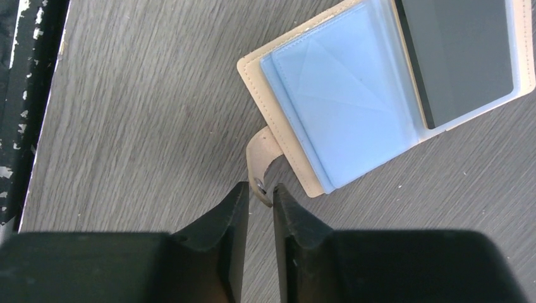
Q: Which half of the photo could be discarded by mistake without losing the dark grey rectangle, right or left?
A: left
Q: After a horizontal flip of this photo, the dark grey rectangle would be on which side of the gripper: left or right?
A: left
